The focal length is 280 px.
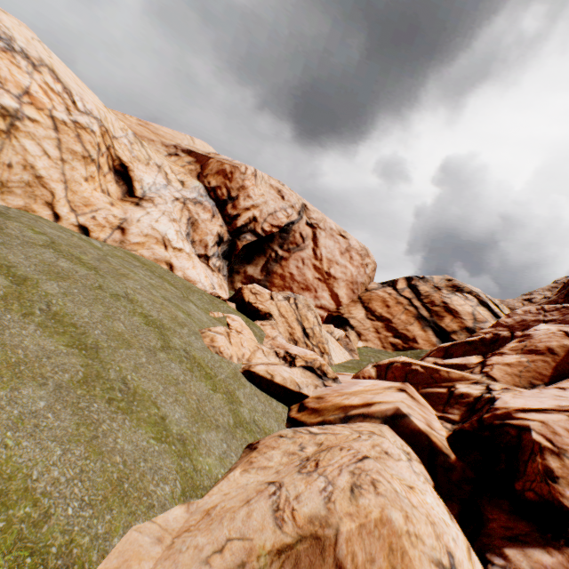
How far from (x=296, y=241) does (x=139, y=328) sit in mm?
27773

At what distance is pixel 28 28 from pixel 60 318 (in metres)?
23.8

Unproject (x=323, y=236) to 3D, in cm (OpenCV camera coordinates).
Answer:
(514, -632, 3778)

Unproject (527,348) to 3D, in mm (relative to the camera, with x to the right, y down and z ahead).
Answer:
(12206, 3191, 14281)

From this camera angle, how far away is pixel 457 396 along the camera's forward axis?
40.2 ft

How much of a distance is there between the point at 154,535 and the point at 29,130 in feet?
66.9

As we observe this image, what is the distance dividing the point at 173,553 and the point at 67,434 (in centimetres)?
302

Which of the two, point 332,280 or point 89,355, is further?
point 332,280

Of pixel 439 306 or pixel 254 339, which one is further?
pixel 439 306

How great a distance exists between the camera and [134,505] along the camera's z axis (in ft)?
17.2

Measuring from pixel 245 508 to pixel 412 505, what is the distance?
2.98m

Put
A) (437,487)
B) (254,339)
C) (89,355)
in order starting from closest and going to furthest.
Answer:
(89,355) → (437,487) → (254,339)

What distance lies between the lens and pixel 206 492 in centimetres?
641

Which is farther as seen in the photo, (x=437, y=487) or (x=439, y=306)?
(x=439, y=306)

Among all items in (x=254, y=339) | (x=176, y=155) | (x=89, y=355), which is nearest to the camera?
(x=89, y=355)

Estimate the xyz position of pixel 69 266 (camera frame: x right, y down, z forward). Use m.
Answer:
(-8.18, -0.69, 10.84)

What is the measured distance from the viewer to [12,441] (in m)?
4.93

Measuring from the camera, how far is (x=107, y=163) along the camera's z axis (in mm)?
20750

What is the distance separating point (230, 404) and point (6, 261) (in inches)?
332

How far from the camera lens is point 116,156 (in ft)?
71.9

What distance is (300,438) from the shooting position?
8.20m

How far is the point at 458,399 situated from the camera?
12.1m

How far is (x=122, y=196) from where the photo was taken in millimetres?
23062
